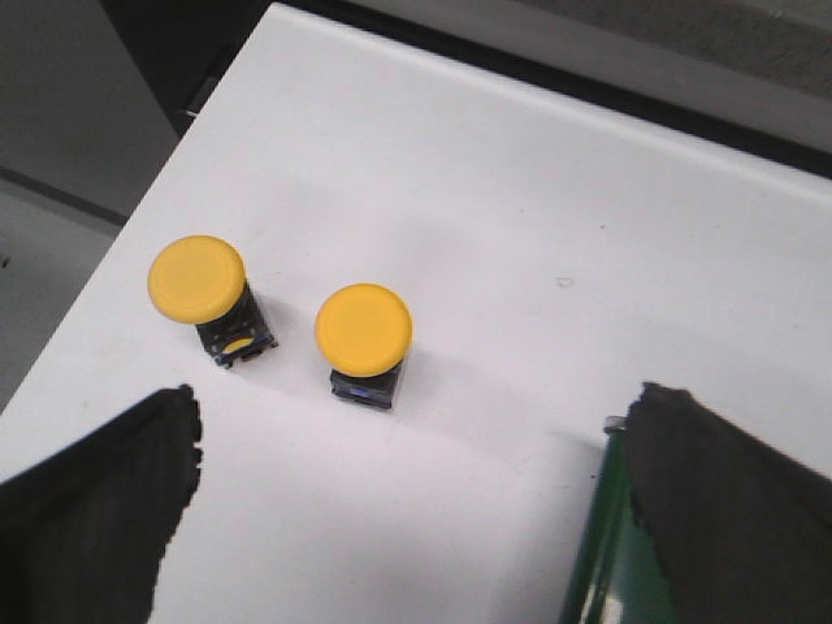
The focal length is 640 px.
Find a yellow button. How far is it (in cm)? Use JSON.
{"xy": [362, 325], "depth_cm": 24.4}
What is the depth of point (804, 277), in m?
0.345
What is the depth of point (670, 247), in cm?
35.1
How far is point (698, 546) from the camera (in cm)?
9.3
